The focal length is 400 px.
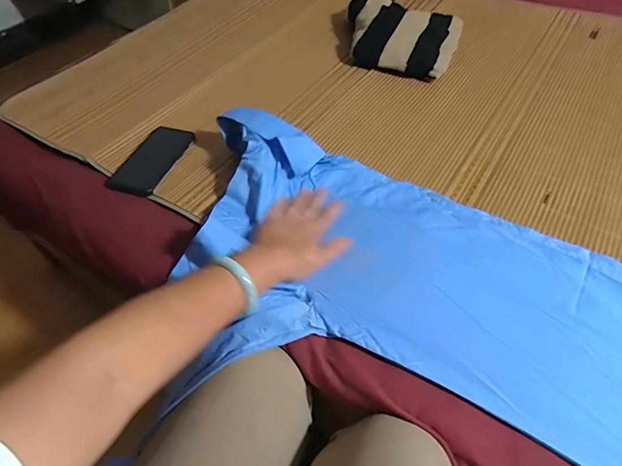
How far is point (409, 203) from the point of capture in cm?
59.3

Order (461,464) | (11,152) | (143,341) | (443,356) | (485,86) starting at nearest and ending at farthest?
1. (143,341)
2. (461,464)
3. (443,356)
4. (11,152)
5. (485,86)

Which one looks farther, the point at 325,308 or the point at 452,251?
the point at 452,251

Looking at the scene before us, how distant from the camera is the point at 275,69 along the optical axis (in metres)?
0.81

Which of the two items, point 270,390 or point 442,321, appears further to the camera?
point 442,321

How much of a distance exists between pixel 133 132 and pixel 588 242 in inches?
28.18

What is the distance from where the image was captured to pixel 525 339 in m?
0.48

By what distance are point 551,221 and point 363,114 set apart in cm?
34.5

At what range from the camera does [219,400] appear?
1.353 ft

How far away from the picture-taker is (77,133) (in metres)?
0.69

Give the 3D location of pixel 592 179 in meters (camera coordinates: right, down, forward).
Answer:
(0.421, -0.081, 0.648)

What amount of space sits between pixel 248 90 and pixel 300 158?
252 millimetres

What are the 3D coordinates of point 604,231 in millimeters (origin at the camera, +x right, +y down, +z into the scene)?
(399, -2, 590)

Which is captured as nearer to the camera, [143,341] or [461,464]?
[143,341]

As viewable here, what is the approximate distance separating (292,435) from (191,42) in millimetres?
826

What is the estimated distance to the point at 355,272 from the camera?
0.52 metres

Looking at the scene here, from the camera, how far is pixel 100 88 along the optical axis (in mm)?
747

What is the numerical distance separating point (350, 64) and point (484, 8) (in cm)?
42.6

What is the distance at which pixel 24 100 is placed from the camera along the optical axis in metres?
0.71

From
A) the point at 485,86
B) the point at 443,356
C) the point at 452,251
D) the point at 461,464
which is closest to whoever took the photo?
the point at 461,464

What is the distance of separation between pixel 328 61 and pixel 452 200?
42.2 cm

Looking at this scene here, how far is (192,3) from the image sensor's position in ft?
3.34

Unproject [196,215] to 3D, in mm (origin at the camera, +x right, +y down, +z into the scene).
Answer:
(-167, -26, 562)
